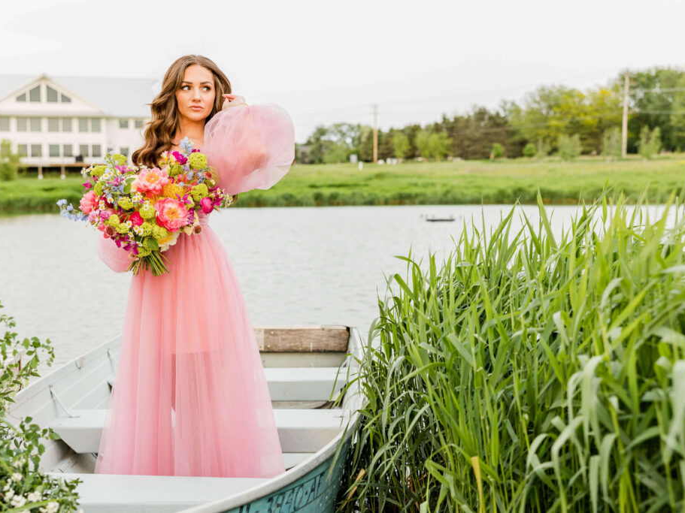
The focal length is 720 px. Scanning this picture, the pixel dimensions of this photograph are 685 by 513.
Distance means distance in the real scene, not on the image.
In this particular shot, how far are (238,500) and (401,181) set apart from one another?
3716 centimetres

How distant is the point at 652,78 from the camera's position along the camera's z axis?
5122 centimetres

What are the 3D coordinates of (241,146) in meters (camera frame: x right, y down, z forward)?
(-0.37, -0.41, 2.65)

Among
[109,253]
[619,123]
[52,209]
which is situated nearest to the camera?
[109,253]

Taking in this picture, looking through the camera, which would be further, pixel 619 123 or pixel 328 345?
pixel 619 123

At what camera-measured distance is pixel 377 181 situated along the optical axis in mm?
38405

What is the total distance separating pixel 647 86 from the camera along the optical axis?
5065 cm

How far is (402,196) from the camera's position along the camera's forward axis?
35.4 meters

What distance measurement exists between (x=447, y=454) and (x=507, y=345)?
573 millimetres

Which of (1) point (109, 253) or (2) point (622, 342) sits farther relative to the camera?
(1) point (109, 253)

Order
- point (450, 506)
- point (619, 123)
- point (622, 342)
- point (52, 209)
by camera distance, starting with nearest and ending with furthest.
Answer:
point (622, 342) → point (450, 506) → point (52, 209) → point (619, 123)

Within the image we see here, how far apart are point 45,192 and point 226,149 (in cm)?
3163

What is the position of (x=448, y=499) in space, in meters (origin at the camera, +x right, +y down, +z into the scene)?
(0.35, 0.80, 2.36)

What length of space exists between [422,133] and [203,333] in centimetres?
5041

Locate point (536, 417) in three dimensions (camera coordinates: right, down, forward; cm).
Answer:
(51, 43, 190)

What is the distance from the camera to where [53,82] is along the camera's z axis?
43162 millimetres

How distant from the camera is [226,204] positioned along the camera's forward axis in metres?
2.83

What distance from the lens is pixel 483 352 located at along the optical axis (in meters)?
2.28

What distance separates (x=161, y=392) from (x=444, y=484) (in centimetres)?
119

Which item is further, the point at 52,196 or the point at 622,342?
the point at 52,196

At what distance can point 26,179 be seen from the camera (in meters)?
40.1

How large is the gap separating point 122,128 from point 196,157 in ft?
145

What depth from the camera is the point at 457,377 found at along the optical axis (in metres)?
2.40
